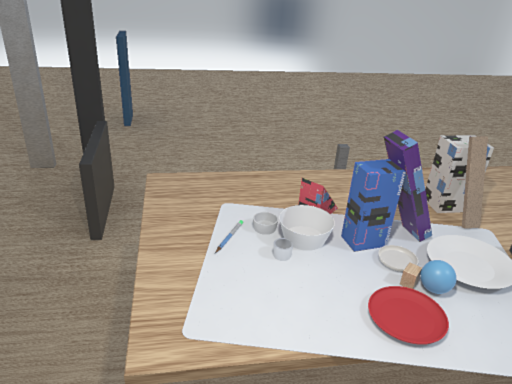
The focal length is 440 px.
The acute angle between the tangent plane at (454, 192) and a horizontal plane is 90 degrees.
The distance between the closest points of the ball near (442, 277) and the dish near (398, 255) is 3 centimeters.
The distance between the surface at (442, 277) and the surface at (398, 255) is 14 centimeters.
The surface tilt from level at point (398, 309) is 0 degrees.
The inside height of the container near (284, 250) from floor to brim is 3 centimeters.
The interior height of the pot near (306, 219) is 5 centimeters.
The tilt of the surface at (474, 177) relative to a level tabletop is 69 degrees.
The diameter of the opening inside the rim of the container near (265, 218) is 5 centimeters.
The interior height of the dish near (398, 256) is 1 centimeter.
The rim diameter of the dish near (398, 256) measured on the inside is 8 centimeters.
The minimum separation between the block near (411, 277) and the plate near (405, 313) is 1 centimeter.
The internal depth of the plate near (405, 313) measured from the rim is 1 centimeter.
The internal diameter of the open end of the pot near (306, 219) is 12 centimeters.
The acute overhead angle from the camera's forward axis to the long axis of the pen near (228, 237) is 21 degrees.
